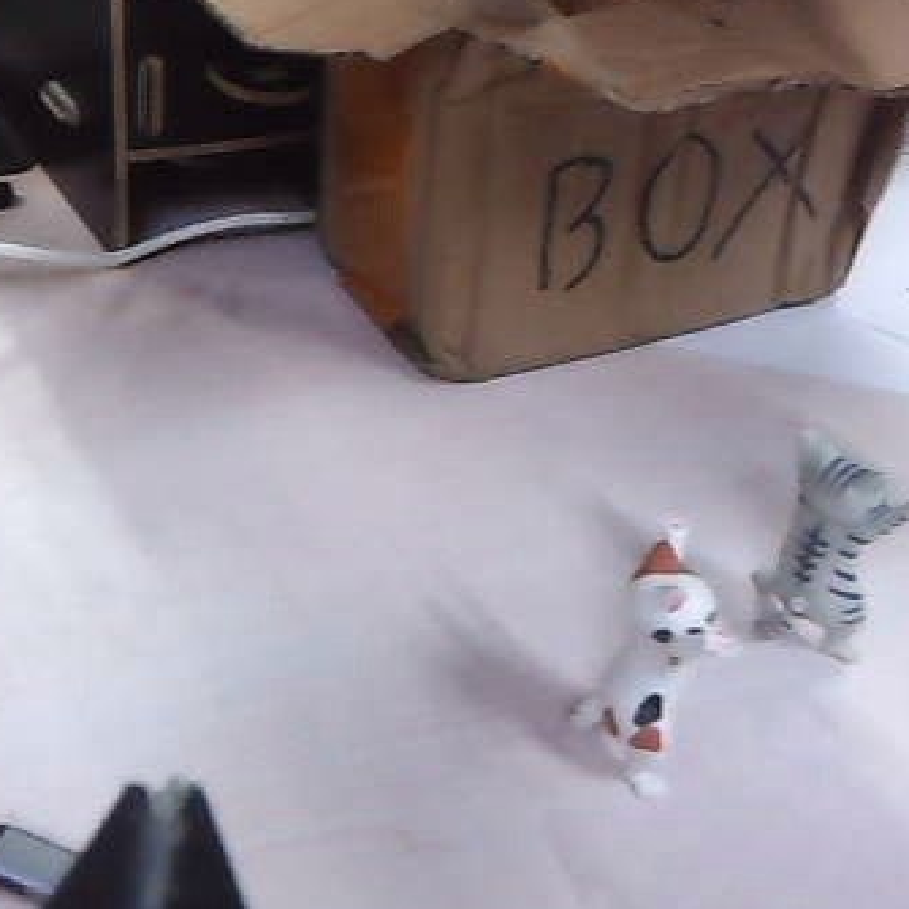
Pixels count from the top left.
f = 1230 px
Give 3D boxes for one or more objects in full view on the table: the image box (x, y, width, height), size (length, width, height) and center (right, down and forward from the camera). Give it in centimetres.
white cat figurine: [573, 521, 154, 277], [2.3, 2.1, 5.0], [4.4, 4.9, 29.3] cm

